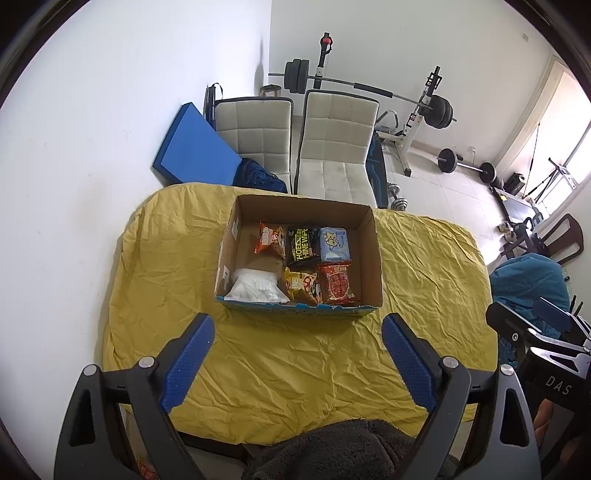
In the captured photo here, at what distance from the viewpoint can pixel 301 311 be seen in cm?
43.7

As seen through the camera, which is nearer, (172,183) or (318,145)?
(172,183)

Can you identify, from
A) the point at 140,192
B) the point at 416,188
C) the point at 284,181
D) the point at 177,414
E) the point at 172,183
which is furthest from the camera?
the point at 416,188

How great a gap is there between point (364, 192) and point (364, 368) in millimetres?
895

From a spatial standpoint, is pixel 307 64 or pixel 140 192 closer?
pixel 140 192

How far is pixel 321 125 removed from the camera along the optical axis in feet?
3.40

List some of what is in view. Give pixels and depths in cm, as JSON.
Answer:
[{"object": "blue mat", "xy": [192, 144], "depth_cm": 66.8}, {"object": "table", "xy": [296, 362], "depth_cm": 43.1}, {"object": "yellow bag", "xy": [301, 286], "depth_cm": 47.4}, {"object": "orange snack bag", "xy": [270, 240], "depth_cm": 50.0}, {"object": "white plastic bag", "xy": [255, 288], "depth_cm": 41.1}, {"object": "open cardboard box", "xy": [373, 255], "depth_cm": 47.6}]

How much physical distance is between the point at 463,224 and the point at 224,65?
217.6 cm

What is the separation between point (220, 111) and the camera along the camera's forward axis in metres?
0.82

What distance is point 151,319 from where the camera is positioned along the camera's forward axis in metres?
0.42

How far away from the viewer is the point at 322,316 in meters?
0.48

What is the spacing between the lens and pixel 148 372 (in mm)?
61

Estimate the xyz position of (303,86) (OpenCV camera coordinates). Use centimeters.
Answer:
(3.4, -128.3, 143.7)

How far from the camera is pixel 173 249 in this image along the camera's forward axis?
51.6 centimetres

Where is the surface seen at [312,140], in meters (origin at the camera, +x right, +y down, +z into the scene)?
(0.072, -0.581, 1.112)

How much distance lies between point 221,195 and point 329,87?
5.648 feet

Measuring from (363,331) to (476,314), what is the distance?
39.6 cm

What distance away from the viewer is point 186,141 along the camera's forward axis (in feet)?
2.09
